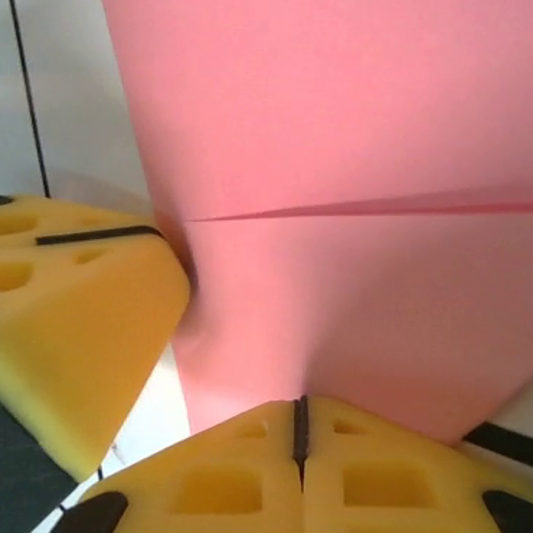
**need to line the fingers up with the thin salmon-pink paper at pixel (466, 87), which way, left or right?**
right

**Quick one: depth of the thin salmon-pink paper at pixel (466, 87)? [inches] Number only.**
2.5

